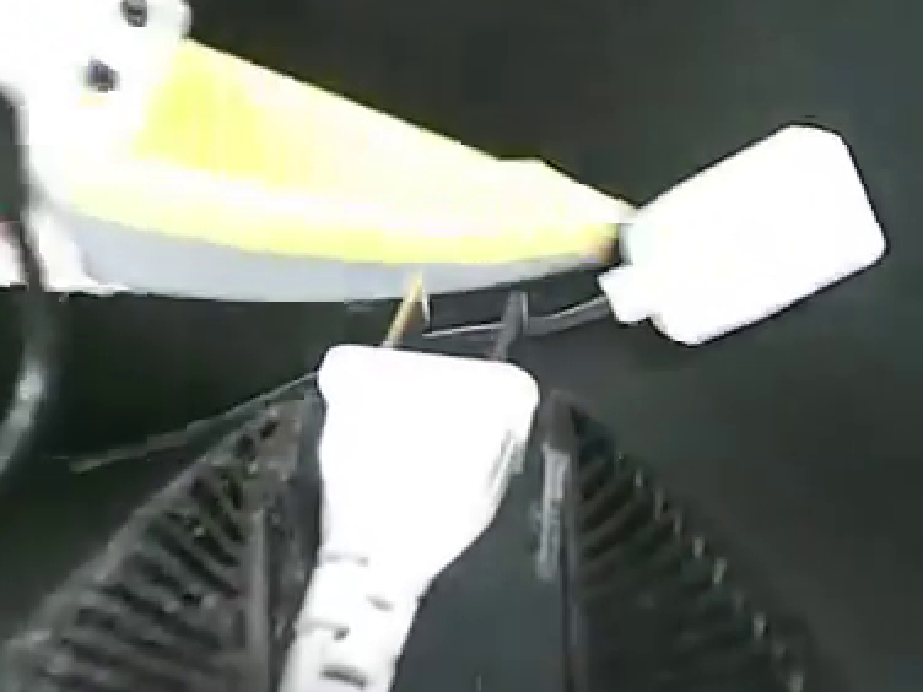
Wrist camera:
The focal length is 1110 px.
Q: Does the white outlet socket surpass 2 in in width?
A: no
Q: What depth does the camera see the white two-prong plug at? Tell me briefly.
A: 5.0 in, roughly.
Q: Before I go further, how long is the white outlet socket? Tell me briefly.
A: Probably 2.3 in.
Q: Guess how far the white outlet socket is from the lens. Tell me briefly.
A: That's 9.2 in.
